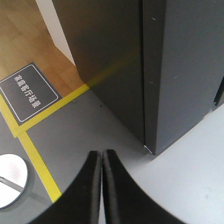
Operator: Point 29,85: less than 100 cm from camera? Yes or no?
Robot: no
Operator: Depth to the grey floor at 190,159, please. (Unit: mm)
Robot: 1114 mm.
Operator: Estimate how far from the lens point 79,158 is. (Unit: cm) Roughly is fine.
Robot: 119 cm.
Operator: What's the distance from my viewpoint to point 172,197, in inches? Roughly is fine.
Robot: About 41 in from the camera.
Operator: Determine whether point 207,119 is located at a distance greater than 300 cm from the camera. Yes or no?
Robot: no
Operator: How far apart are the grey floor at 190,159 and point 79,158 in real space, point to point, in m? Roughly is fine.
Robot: About 0.54 m apart.
